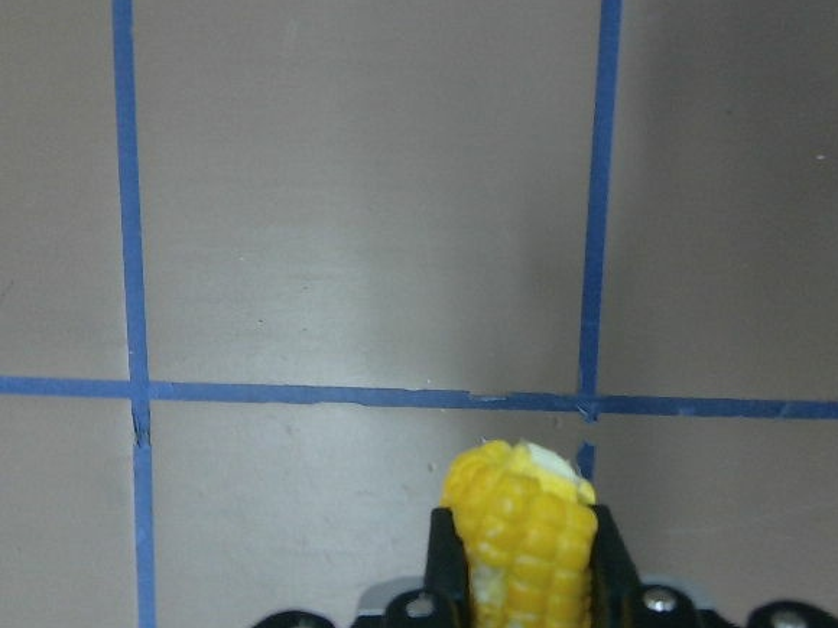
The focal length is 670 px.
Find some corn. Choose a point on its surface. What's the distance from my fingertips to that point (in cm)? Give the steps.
Where the fingertips would meet: at (518, 550), depth ≈ 16.0 cm
Corn: at (517, 501), depth ≈ 14.1 cm
Ahead = object depth − fingertip depth = 14.1 − 16.0 = -1.9 cm
Right of the fingertips ≈ -0.2 cm
Down from the fingertips ≈ -1.7 cm
Straight-line distance = √(ahead² + right² + down²) = √((-1.9)² + (-0.2)² + (-1.7)²) = 2.6 cm
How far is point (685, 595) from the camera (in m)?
0.117
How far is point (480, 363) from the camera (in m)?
0.353
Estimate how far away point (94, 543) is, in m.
0.371
